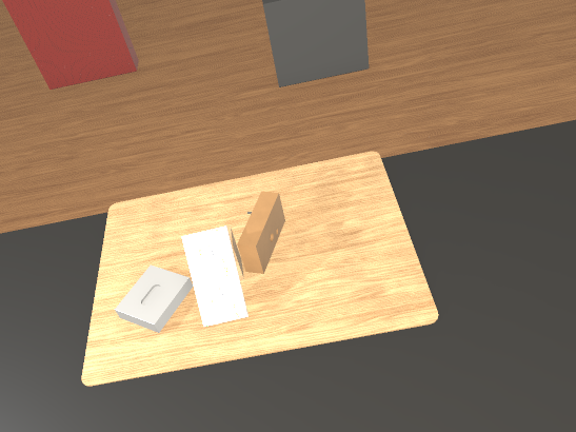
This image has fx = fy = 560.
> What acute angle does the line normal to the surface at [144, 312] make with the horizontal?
about 90 degrees
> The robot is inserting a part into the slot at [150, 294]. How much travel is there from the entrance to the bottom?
about 4 mm
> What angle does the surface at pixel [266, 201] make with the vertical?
about 90 degrees
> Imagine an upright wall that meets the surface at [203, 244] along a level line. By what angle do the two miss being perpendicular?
about 47 degrees
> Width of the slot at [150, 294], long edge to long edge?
about 16 mm
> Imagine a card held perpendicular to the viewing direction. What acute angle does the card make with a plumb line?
about 43 degrees
